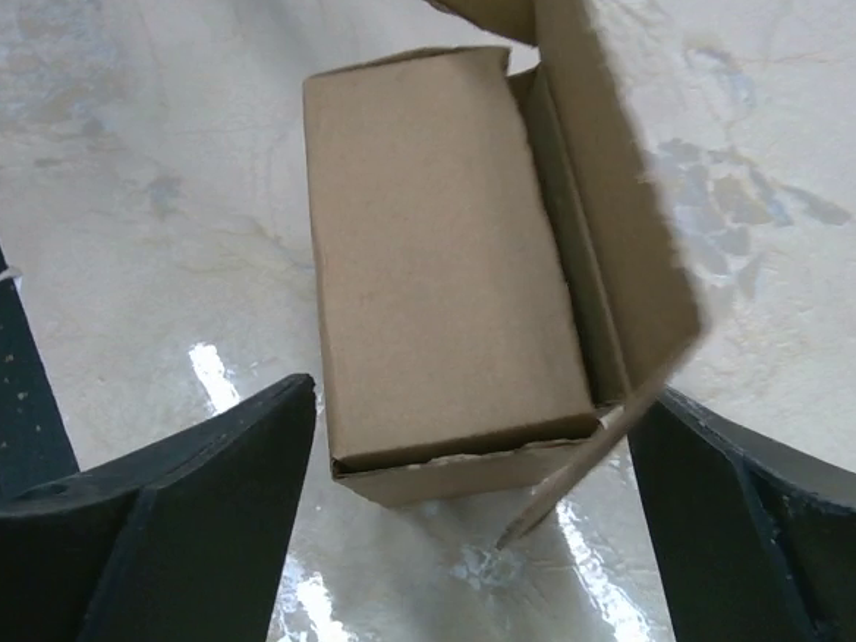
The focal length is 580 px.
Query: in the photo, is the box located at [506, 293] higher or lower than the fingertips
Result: The box located at [506, 293] is higher in the photo.
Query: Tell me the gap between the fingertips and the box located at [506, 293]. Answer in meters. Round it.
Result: Around 0.03 meters to the box.
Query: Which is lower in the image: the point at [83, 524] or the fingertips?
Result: The point at [83, 524] is lower in the image.
